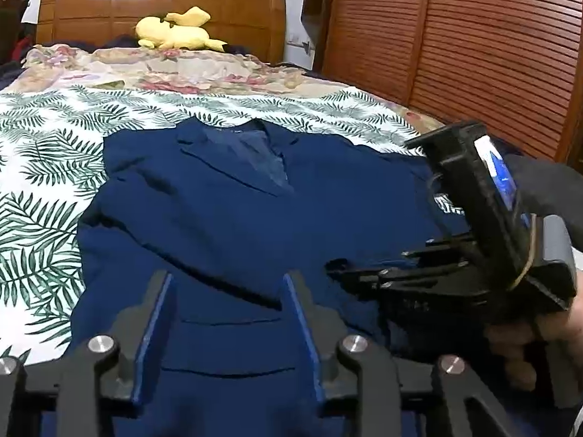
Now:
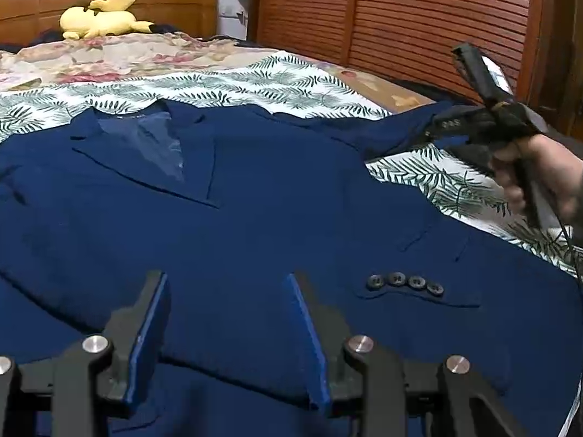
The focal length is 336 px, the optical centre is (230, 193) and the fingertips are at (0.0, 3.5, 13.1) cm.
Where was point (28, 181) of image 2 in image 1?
[163, 172]
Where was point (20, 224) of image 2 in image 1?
[161, 208]
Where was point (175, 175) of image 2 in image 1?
[284, 187]
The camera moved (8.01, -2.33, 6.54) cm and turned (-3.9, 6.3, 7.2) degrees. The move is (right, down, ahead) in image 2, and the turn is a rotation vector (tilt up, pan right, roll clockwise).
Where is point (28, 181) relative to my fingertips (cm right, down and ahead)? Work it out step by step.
In image 1: (163, 172)
Lens distortion: too large to triangulate
Depth ~ 28.3 cm
Right of the camera ~ -19.6 cm
Down from the camera ~ -1.2 cm
Offset = (right, down, depth) - fingertips = (-19.6, -1.2, 28.3) - (0.0, 3.5, 13.1) = (-19.6, -4.7, 15.2) cm
Would the fingertips close on that exact spot? no
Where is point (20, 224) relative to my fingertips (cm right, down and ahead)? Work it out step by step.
In image 1: (161, 208)
Lens distortion: too large to triangulate
Depth ~ 24.3 cm
Right of the camera ~ -17.7 cm
Down from the camera ~ 2.6 cm
Offset = (right, down, depth) - fingertips = (-17.7, 2.6, 24.3) - (0.0, 3.5, 13.1) = (-17.7, -0.9, 11.2) cm
Would the fingertips close on that exact spot? no
